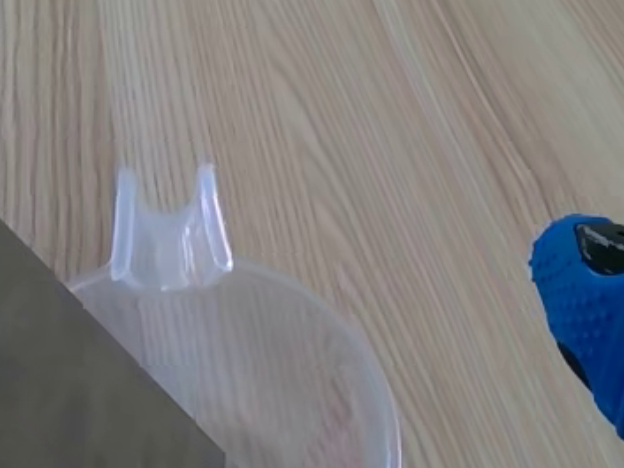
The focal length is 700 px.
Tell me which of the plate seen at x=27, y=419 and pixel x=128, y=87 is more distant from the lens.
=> Pixel x=128, y=87.
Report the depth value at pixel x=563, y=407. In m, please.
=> 0.264m.
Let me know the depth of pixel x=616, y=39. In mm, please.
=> 382mm.
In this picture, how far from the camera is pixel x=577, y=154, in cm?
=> 33.3cm.
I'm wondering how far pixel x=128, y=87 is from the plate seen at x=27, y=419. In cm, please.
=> 23.9cm.
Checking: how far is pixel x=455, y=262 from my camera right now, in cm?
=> 29.3cm.
